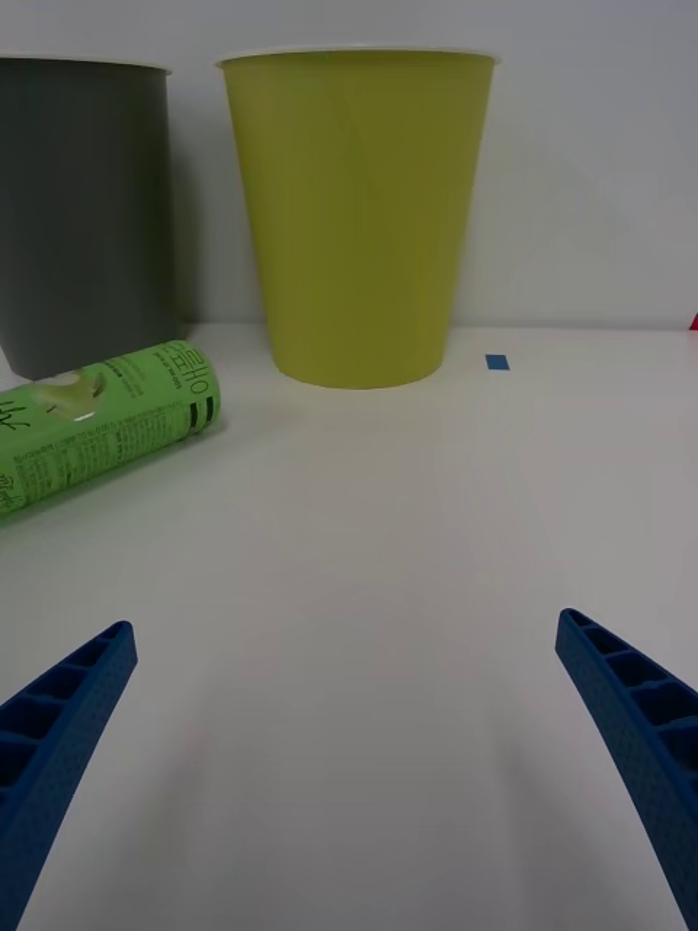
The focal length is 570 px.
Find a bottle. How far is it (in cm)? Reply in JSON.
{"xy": [47, 438], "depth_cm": 30.9}
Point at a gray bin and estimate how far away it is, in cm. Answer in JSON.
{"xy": [86, 211], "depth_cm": 42.6}
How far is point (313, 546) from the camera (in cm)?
29.8
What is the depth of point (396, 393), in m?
0.463
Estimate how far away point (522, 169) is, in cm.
52.8
